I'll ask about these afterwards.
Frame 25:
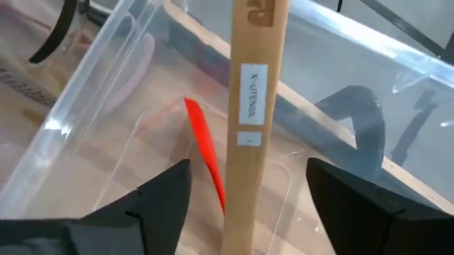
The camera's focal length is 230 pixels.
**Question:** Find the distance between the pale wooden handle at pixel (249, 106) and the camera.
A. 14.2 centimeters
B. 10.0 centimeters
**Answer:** B

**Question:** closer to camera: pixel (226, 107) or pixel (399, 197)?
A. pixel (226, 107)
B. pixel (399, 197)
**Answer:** B

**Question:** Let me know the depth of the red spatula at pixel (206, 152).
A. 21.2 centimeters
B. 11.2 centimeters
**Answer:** A

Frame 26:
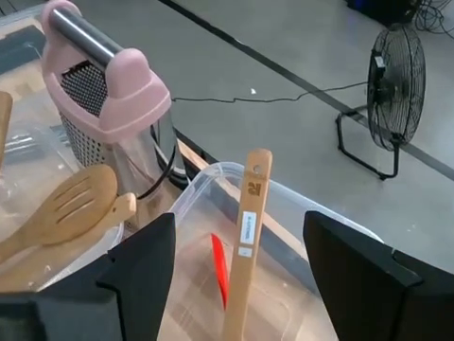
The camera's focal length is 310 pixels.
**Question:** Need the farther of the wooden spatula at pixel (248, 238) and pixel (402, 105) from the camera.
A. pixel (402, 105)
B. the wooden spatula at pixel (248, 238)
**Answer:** A

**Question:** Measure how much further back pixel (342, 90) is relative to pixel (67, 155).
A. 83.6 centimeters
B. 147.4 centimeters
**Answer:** B

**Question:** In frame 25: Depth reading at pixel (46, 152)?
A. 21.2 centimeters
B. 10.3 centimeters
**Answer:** A

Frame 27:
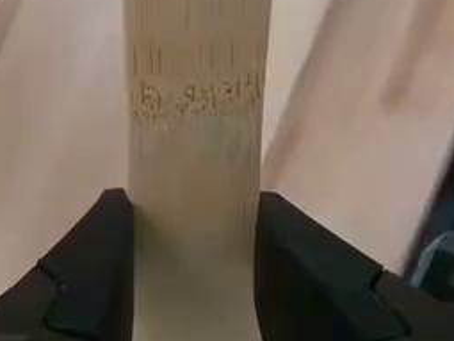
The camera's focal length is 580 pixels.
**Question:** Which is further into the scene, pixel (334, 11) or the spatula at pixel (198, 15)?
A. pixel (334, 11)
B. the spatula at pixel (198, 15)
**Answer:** A

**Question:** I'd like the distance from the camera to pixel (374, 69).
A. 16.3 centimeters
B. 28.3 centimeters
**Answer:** B

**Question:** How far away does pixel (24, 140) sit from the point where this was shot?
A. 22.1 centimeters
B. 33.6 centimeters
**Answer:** A

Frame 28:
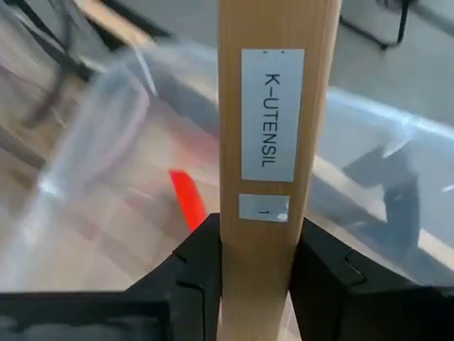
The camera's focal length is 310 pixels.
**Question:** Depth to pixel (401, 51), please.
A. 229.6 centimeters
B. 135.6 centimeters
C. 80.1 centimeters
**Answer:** B

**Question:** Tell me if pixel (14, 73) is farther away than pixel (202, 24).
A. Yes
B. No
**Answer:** B

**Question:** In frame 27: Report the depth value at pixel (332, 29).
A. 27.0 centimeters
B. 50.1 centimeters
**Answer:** A

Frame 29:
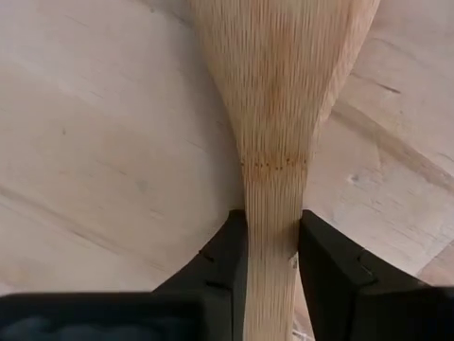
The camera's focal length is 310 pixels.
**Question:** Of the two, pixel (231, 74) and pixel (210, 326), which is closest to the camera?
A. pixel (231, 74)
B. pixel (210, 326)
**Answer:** B

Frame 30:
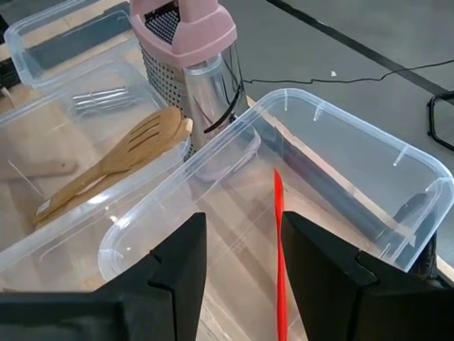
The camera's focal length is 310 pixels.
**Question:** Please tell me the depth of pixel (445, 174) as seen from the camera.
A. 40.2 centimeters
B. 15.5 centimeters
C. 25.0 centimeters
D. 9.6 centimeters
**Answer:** C

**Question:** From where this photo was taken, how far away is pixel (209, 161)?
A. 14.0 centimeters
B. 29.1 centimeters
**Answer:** B

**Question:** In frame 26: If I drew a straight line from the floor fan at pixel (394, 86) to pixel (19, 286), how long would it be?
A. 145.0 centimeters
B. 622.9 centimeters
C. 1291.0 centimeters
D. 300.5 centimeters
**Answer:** A

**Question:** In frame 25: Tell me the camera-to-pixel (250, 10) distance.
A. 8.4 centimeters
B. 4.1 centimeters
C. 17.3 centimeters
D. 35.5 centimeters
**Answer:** A

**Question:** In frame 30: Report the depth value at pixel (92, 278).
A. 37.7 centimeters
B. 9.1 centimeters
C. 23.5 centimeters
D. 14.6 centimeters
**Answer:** A

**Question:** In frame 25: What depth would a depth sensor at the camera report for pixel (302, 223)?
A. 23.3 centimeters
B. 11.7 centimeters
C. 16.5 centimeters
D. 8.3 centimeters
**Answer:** A

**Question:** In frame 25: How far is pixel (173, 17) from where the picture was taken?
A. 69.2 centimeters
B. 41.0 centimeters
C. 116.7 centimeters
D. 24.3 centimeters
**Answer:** D

